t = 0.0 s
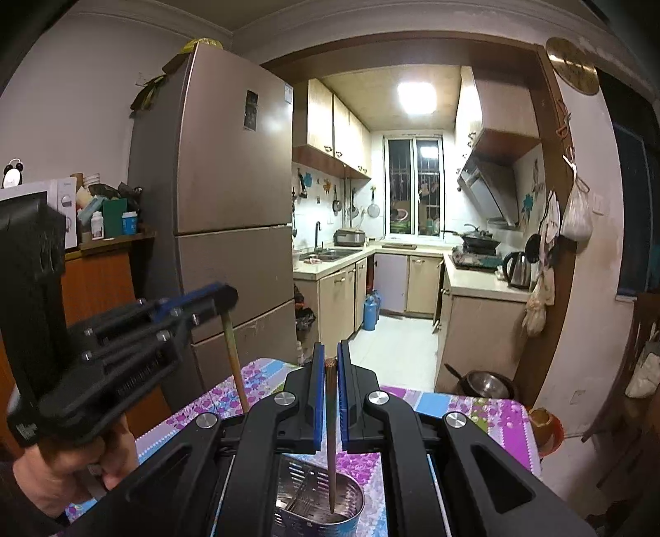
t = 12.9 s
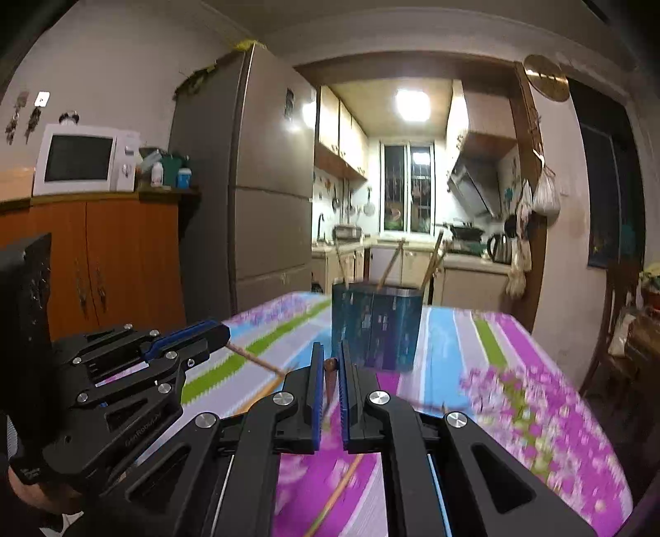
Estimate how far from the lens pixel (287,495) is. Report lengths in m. That's 0.17 m.
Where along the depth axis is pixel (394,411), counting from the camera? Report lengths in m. Close to 0.07 m.
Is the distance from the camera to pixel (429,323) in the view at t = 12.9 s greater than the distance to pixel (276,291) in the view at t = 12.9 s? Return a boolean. False
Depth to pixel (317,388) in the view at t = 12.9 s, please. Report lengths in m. 0.09 m from the camera.
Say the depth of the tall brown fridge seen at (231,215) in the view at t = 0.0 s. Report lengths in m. About 0.80 m.
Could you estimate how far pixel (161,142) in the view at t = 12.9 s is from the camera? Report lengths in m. Its depth is about 0.99 m.
